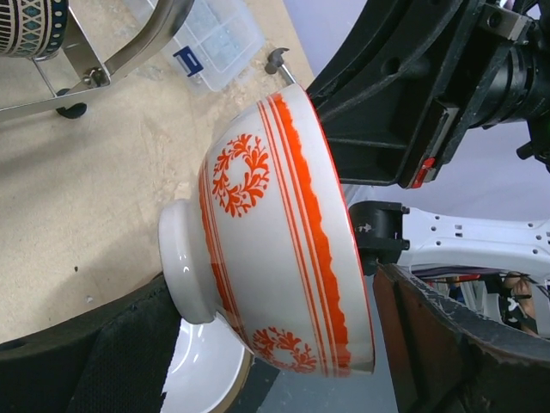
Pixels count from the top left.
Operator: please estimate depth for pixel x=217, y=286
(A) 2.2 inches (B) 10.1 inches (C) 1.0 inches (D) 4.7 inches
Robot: D
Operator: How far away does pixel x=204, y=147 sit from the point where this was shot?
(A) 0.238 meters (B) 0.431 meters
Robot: B
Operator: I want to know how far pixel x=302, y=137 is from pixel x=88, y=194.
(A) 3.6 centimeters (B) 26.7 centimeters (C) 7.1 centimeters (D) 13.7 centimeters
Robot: B
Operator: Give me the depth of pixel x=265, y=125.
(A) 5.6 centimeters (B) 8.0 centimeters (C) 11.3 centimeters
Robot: C
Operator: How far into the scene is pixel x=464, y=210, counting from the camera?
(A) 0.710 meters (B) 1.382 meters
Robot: A
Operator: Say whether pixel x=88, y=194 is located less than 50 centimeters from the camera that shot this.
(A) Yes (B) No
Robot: A
